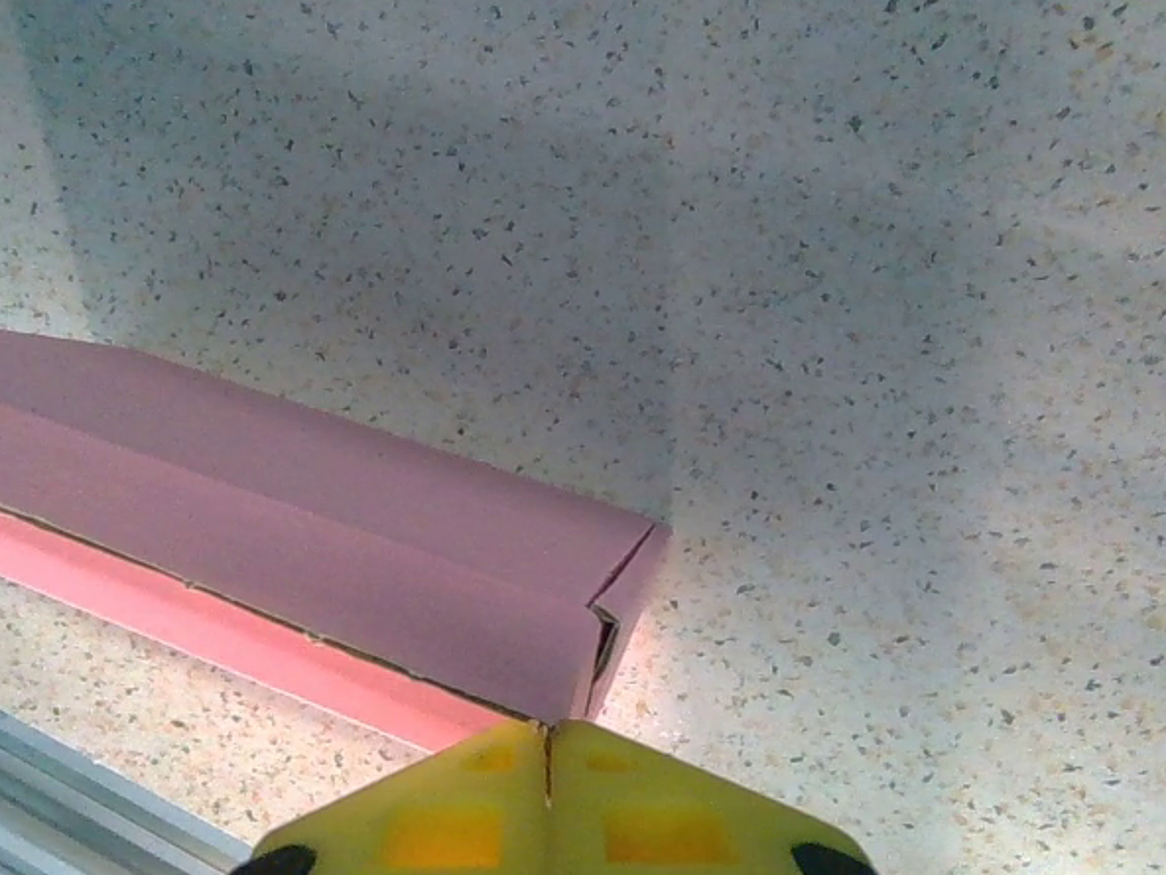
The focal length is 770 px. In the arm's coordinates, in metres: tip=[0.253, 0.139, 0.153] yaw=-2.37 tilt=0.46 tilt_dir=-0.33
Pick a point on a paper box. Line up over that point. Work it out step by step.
Paper box: at (302, 507)
Spot straight below the gripper: (571, 720)
Gap right in the image ≈ -0.051 m
Gap up in the image ≈ 0.028 m
Image right, in the arm's axes = (cos(yaw), sin(yaw)) = (cos(-2.37), sin(-2.37)) = (-0.717, -0.697)
Image up, in the arm's axes = (-sin(yaw), cos(yaw)) = (0.697, -0.717)
Move = gap right * image right + gap up * image up = -0.051 * (-0.717, -0.697) + 0.028 * (0.697, -0.717) = (0.056, 0.015) m
Target = tip + move = (0.253, 0.139) + (0.056, 0.015) = (0.309, 0.154) m
Length of the move = sqrt(0.056^2 + 0.015^2) = 0.058 m
Lined up before moving (within 0.02 m)? 0.058 >= 0.02, so no
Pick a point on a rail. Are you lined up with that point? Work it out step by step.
Rail: at (24, 785)
Spot straight below the gripper: (571, 720)
Gap right in the image ≈ -0.245 m
Gap up in the image ≈ -0.096 m
Image right, in the arm's axes = (cos(yaw), sin(yaw)) = (cos(-2.37), sin(-2.37)) = (-0.717, -0.697)
Image up, in the arm's axes = (-sin(yaw), cos(yaw)) = (0.697, -0.717)
Move = gap right * image right + gap up * image up = -0.245 * (-0.717, -0.697) + (-0.096) * (0.697, -0.717) = (0.109, 0.240) m
Target = tip + move = (0.253, 0.139) + (0.109, 0.240) = (0.362, 0.379) m
Length of the move = sqrt(0.109^2 + 0.240^2) = 0.264 m
Lined up (within 0.02 m)? 0.264 >= 0.02, so no
